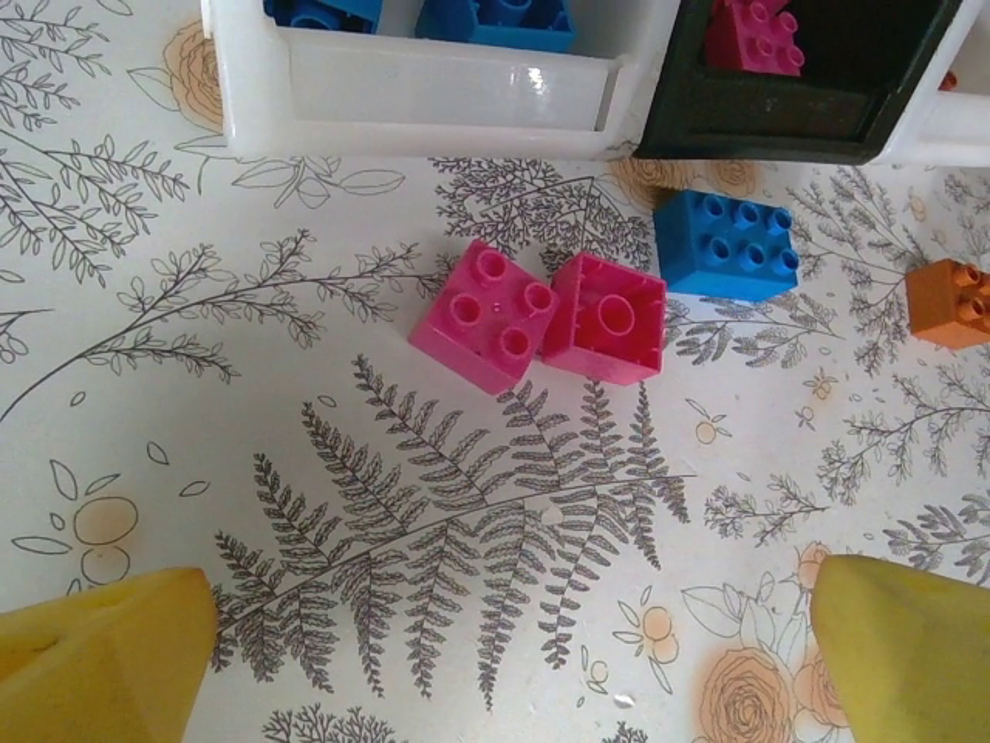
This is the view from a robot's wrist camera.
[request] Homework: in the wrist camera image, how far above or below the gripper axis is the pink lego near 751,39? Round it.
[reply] 0.09 m up
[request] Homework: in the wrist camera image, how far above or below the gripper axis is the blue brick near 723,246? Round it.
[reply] 0.02 m up
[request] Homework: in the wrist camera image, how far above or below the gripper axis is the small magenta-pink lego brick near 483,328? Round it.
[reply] 0.01 m up
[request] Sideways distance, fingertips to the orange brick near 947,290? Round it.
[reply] 0.20 m right
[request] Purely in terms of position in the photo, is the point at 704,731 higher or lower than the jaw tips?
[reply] lower
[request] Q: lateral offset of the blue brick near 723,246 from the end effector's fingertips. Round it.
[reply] 0.07 m right
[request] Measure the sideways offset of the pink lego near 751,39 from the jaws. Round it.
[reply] 0.10 m right
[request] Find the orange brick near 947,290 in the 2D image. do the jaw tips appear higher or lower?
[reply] lower
